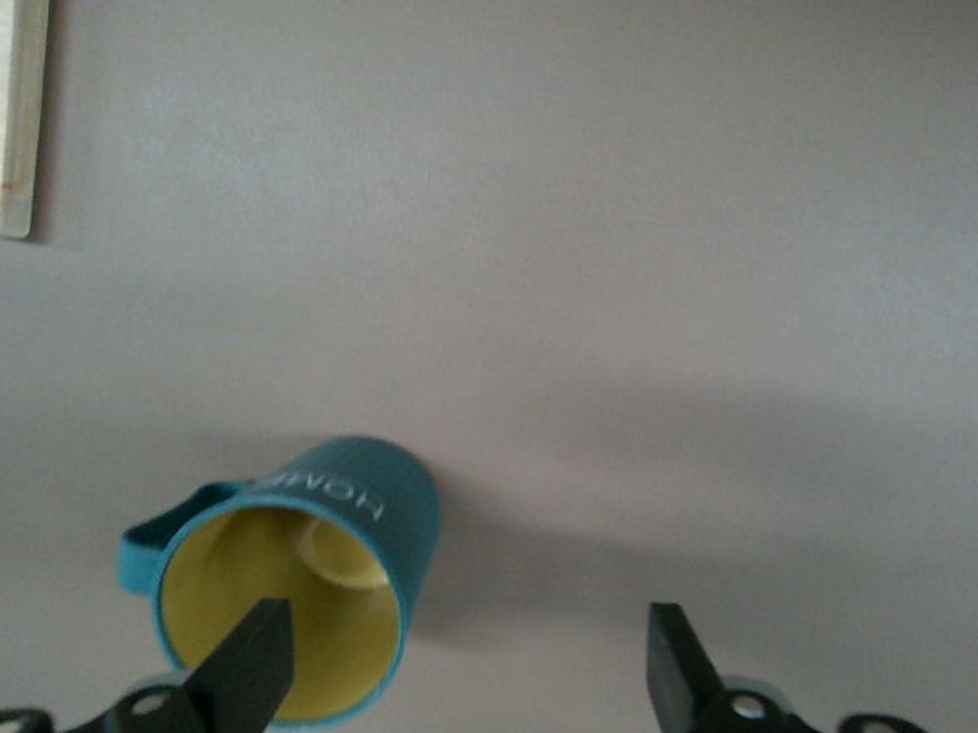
**Question:** Shifting the handle which way, right or left in the camera view, would widen the horizontal gap between it and the cup?
**Answer:** Left.

**Question:** Suppose the camera were aimed squarely at the cup. Which way, left or right, should it pan to center the handle?
**Answer:** Left.

